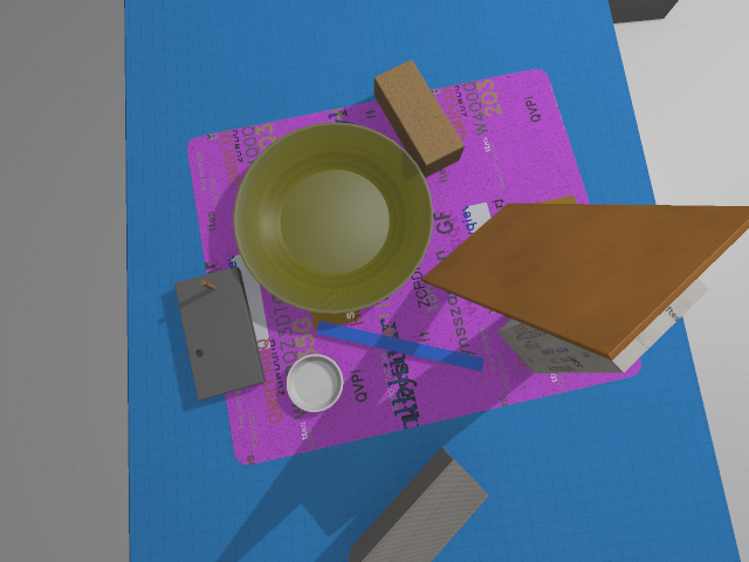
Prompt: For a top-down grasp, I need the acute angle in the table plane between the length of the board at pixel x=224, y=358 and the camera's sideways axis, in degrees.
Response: 74°

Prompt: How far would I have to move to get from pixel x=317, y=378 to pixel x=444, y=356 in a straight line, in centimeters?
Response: 11.6 cm

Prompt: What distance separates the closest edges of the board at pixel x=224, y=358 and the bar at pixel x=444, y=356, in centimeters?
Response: 5.4 cm

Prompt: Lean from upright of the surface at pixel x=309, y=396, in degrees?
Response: 88°

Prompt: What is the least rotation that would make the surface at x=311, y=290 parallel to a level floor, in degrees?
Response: 30°

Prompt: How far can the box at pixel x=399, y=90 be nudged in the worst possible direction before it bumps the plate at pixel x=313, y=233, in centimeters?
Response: 0.4 cm

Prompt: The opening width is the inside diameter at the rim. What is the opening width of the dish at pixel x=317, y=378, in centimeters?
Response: 4.6 cm

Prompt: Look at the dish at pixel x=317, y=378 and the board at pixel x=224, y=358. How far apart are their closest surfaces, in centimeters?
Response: 2.0 cm

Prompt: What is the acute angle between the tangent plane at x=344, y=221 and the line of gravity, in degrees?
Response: 90°

